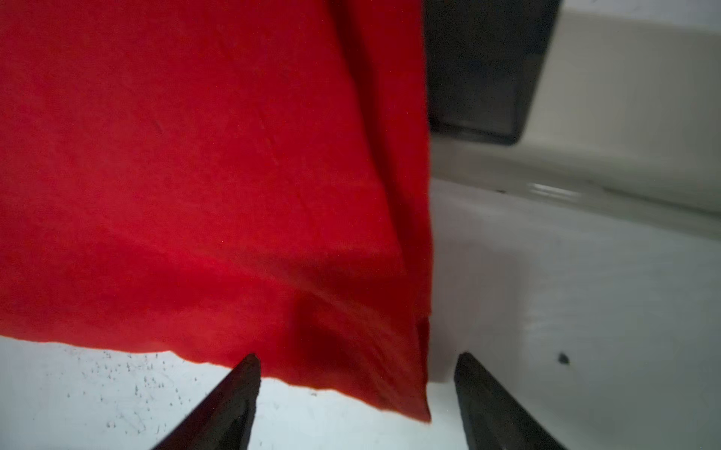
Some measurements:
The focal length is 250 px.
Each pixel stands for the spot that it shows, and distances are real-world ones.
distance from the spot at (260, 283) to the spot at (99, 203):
2.8 inches.
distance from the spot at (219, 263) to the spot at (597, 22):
6.4 inches.
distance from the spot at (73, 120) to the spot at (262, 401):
5.3 inches.
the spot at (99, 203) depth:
4.1 inches.
